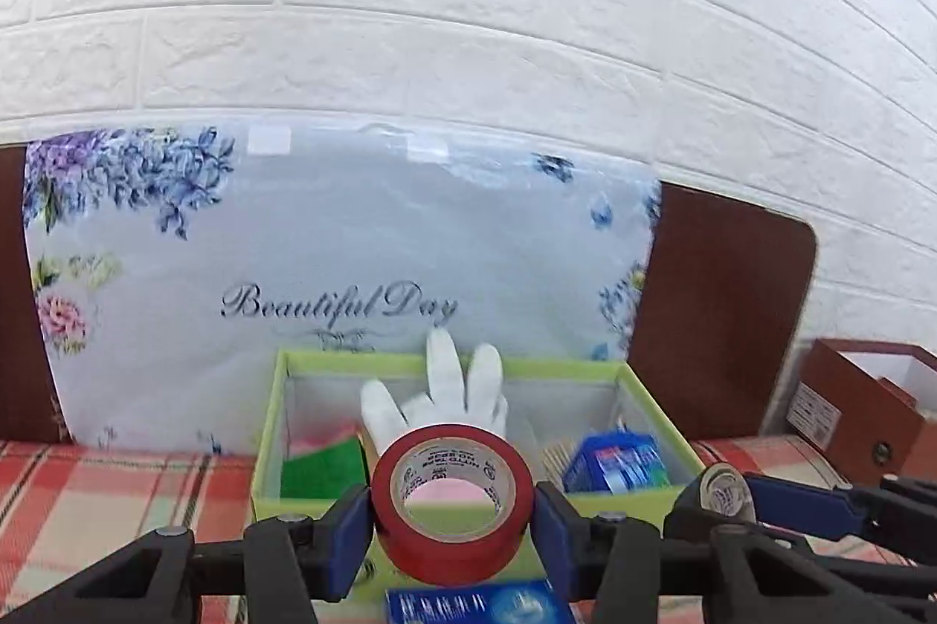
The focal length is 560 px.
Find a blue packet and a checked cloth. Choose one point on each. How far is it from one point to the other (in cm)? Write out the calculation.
Blue packet: pixel (616, 460), depth ~ 33.2 cm
Checked cloth: pixel (50, 489), depth ~ 33.7 cm
Gap in the image plane ~ 41.5 cm
Depth gap = 33.7 - 33.2 = 0.5 cm
Distance = sqrt(gap in the image plane**2 + depth gap**2) = sqrt(41.5**2 + 0.5**2) = 41.5 cm
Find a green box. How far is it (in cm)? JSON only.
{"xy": [269, 423], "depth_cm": 31.9}
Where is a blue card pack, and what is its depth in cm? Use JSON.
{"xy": [486, 616], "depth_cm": 29.5}
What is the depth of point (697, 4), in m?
0.35
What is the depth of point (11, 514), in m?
0.30
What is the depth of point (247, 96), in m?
0.33
